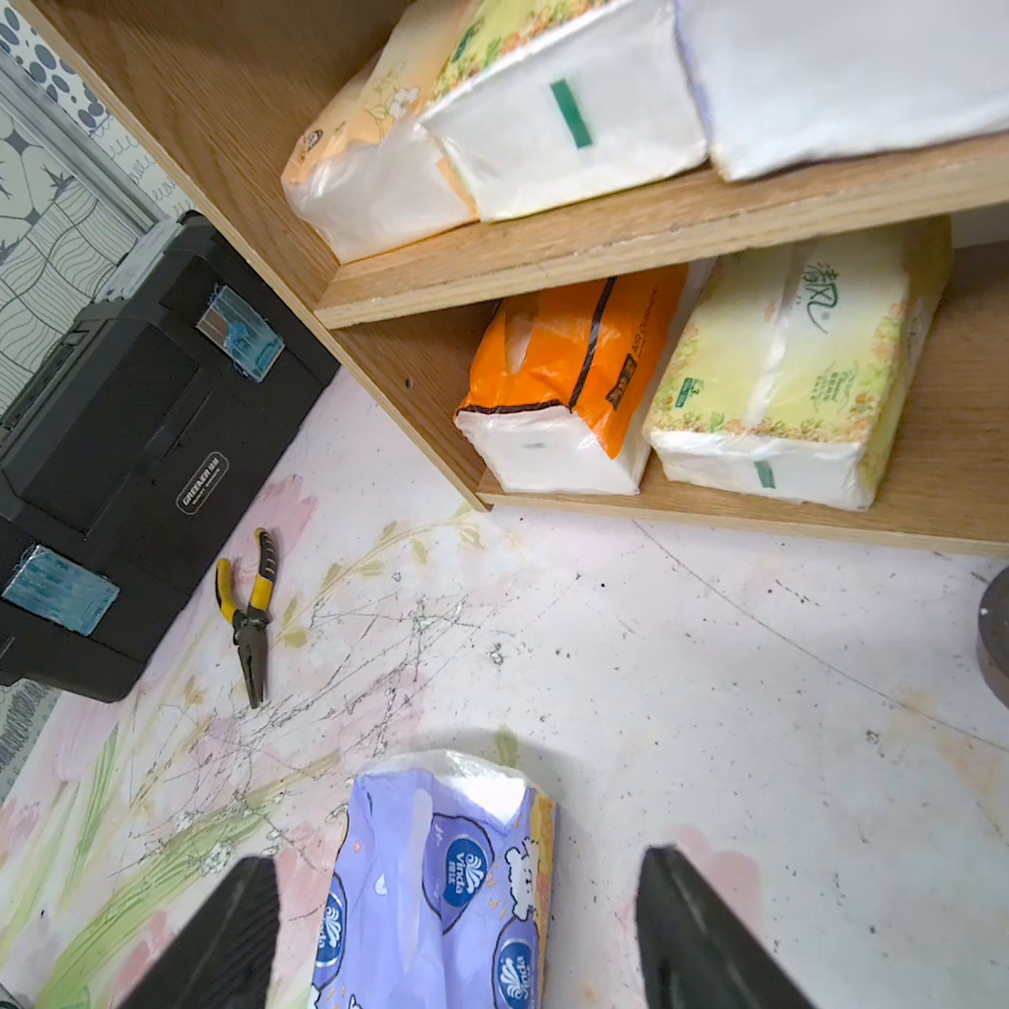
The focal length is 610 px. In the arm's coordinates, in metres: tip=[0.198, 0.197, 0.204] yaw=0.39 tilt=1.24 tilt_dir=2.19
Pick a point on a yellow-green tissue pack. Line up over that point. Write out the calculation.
Yellow-green tissue pack: at (785, 381)
Where the gripper would land: (750, 1007)
Gap right in the picture ≈ 0.088 m
Gap up in the picture ≈ 0.190 m
Picture right, in the arm's axes = (cos(yaw), sin(yaw)) = (cos(0.39), sin(0.39)) = (0.925, 0.380)
Picture up, in the arm's axes = (-sin(yaw), cos(yaw)) = (-0.380, 0.925)
Move = gap right * picture right + gap up * picture up = 0.088 * (0.925, 0.380) + 0.190 * (-0.380, 0.925) = (0.009, 0.209) m
New position = tip + move = (0.198, 0.197) + (0.009, 0.209) = (0.207, 0.406) m
Distance to move = sqrt(0.009^2 + 0.209^2) = 0.209 m
Lined up already (within 0.02 m)? 0.209 >= 0.02, so no
